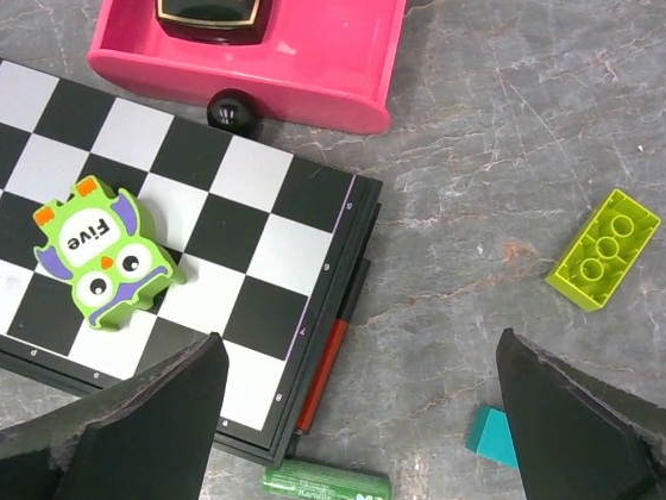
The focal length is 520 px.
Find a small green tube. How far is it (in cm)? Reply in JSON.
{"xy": [307, 481], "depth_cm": 26.9}
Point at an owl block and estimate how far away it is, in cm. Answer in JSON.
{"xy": [100, 255], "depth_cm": 25.1}
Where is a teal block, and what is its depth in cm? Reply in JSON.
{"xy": [489, 441], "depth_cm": 26.6}
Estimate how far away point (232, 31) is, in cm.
30.9
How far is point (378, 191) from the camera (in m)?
0.277
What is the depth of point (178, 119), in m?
0.284
